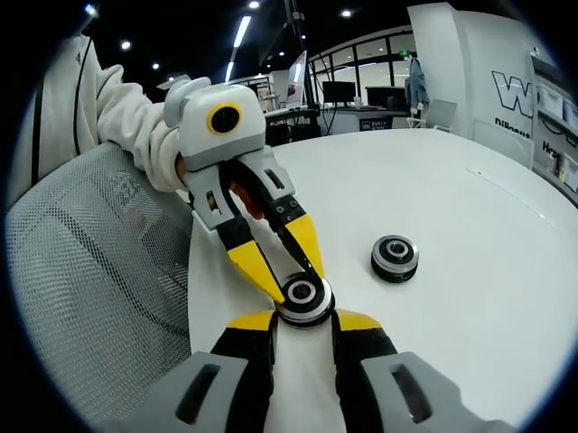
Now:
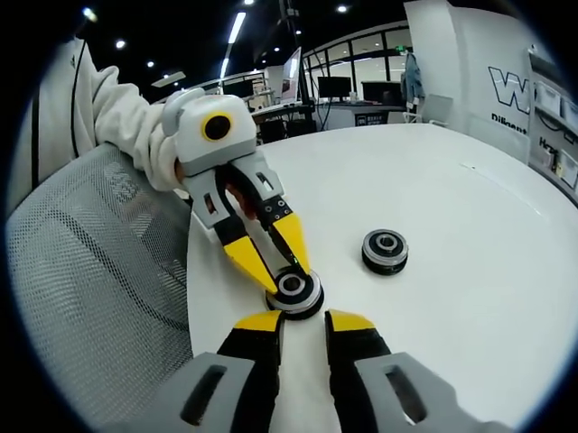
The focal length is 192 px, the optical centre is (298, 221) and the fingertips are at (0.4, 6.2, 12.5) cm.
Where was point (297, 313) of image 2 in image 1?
[307, 322]
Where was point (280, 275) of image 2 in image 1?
[289, 282]
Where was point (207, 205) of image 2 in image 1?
[209, 203]
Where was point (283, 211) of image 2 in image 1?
[296, 212]
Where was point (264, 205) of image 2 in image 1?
[275, 205]
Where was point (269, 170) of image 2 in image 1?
[279, 167]
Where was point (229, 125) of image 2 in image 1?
[238, 117]
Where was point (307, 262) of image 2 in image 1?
[321, 266]
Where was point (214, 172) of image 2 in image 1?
[218, 169]
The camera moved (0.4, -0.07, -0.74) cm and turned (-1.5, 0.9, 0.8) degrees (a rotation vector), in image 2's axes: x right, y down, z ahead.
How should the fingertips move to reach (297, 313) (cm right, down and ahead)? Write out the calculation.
In image 1: (307, 322)
Lens distortion: small
With the camera's turn undone = (307, 322) rotated by (1.5, -0.9, -0.8) degrees = (305, 315)
Shift in x = 305 - 297 = 8 px, too small to triangulate
Depth ≈ 12.1 cm
Right of the camera ≈ -0.1 cm
Down from the camera ≈ 6.3 cm
Offset = (right, down, depth) - fingertips = (-0.1, 6.3, 12.1) - (0.4, 6.2, 12.5) = (-0.5, 0.1, -0.4) cm
Between the fingers? yes
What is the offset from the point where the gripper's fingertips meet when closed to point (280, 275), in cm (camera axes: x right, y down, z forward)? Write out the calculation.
In image 1: (289, 282)
Lens distortion: small
With the camera's turn undone = (289, 282) rotated by (1.5, -0.9, -0.8) degrees = (287, 277)
Shift in x = 287 - 280 = 7 px, too small to triangulate
Depth ≈ 14.1 cm
Right of the camera ≈ -1.4 cm
Down from the camera ≈ 4.1 cm
Offset = (right, down, depth) - fingertips = (-1.4, 4.1, 14.1) - (0.4, 6.2, 12.5) = (-1.8, -2.1, 1.6) cm
Between the fingers? no
